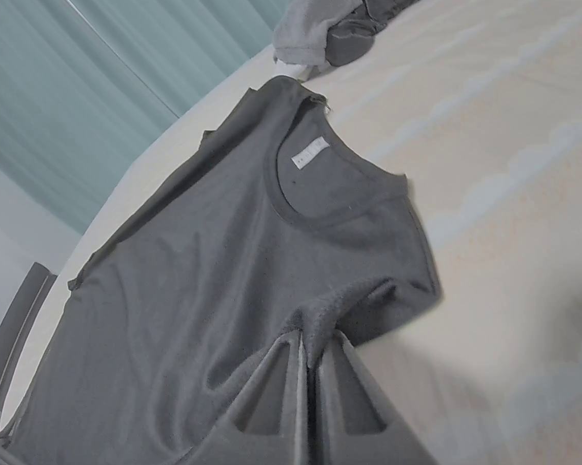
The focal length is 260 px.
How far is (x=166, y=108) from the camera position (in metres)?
1.456

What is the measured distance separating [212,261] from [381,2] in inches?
16.38

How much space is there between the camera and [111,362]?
0.707 feet

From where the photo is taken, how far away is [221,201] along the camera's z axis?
251mm

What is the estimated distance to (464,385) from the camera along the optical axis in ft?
0.239

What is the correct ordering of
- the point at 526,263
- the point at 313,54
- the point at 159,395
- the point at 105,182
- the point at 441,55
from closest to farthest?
the point at 526,263 < the point at 159,395 < the point at 441,55 < the point at 313,54 < the point at 105,182

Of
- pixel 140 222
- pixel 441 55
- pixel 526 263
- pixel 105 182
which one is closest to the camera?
pixel 526 263

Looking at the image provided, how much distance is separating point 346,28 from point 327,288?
33.5cm

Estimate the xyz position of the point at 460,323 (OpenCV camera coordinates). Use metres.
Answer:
(0.061, 0.035, 0.085)

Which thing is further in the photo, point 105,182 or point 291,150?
point 105,182

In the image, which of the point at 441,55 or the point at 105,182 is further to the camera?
the point at 105,182

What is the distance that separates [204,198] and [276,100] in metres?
0.149

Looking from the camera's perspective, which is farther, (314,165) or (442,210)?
(314,165)

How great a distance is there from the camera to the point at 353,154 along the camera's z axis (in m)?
0.176

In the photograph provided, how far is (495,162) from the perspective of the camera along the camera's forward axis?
10.5 centimetres

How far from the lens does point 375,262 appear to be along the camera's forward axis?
4.75 inches

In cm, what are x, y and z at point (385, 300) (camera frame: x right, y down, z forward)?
(3.7, 2.7, 10.0)

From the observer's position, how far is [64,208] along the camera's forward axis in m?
1.906

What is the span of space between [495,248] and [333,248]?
0.250 ft

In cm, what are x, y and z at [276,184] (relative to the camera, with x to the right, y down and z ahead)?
(-1.2, -3.8, 20.9)

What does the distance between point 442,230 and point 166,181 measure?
36.8cm

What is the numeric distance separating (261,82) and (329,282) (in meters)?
0.536

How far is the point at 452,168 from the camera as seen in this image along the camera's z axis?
4.78 inches
